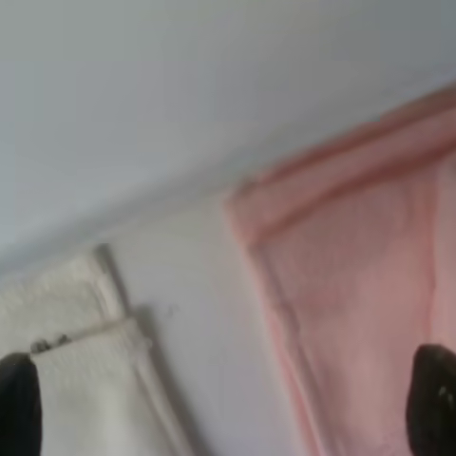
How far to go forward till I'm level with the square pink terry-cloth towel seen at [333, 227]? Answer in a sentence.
Ignoring sideways offset, the square pink terry-cloth towel seen at [333, 227] is ahead of the fingertips along the gripper's pointing direction by 66 mm.

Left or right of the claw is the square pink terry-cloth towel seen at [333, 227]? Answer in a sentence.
Relative to the end effector, the square pink terry-cloth towel seen at [333, 227] falls on the right.

